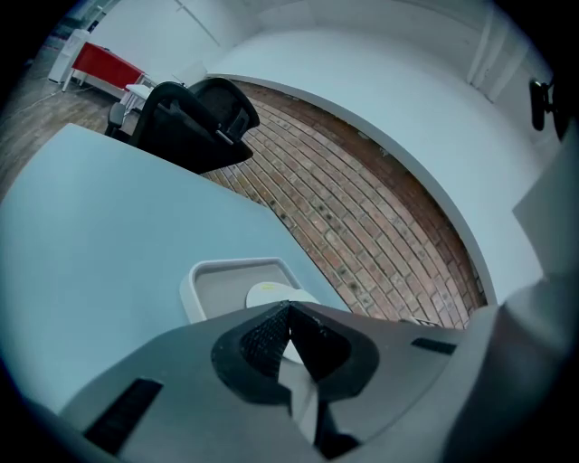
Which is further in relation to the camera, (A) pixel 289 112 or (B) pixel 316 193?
(A) pixel 289 112

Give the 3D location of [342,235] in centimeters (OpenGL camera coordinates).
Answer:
(26.2, -1.6, -65.5)

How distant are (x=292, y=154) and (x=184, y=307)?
0.89 meters

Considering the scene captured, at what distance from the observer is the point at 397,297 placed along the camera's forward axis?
21.14 inches

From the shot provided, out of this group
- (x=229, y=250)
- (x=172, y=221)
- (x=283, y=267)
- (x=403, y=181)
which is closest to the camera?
(x=172, y=221)

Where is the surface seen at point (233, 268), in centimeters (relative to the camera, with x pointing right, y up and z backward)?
(-8.5, -5.4, -19.5)

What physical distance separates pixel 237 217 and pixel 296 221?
0.41 m

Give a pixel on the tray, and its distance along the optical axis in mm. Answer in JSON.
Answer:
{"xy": [217, 286], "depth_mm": 153}

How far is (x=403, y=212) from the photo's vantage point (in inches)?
22.13

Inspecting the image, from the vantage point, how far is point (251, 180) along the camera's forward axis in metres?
0.86

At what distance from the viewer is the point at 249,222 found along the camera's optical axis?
41.4cm

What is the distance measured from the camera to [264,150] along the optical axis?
85.7 centimetres

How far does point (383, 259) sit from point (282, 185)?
0.67 metres

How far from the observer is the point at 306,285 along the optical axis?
0.41 m

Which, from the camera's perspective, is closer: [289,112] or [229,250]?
[229,250]

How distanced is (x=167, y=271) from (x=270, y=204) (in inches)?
27.91

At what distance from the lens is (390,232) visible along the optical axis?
0.58 m

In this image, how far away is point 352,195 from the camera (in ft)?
2.15
